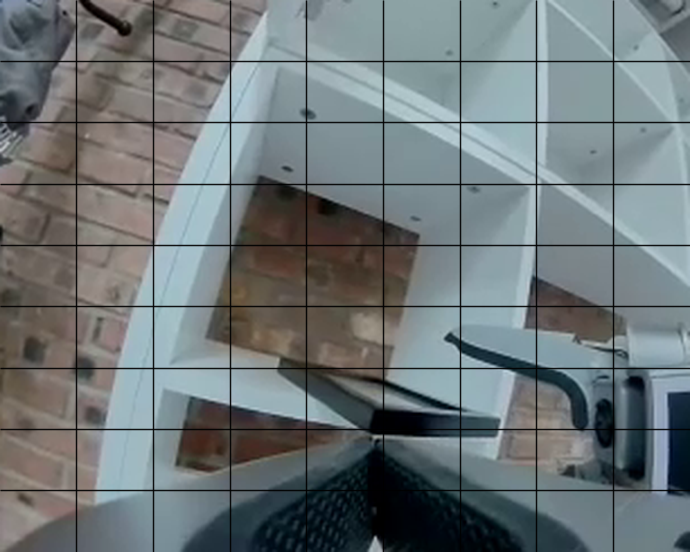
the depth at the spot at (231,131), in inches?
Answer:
9
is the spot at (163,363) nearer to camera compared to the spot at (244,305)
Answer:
yes
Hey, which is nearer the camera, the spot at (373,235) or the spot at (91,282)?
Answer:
spot at (91,282)
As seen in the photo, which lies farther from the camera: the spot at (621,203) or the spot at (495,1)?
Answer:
spot at (621,203)
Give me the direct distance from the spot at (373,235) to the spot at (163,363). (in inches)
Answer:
18
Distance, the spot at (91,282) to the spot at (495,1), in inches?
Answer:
30
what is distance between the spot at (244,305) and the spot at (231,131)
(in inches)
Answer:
14
